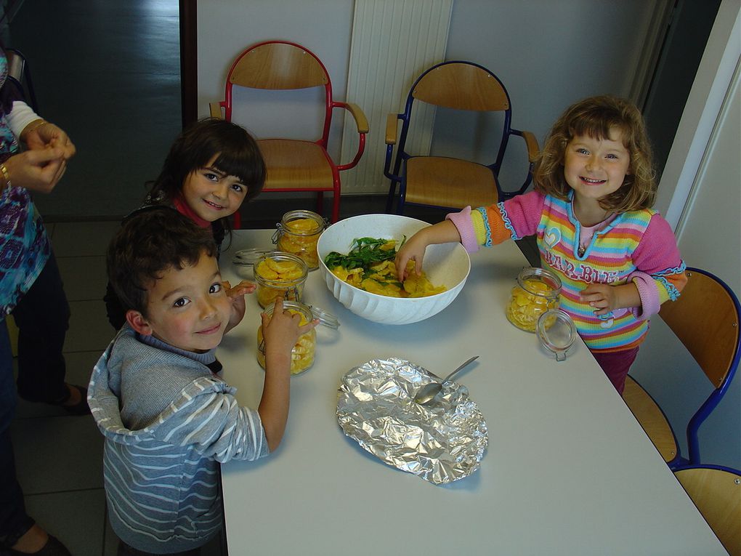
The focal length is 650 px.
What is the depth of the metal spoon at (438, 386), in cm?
119.9
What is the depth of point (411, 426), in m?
1.143
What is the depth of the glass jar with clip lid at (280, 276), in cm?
137.7
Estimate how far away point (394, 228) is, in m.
1.494
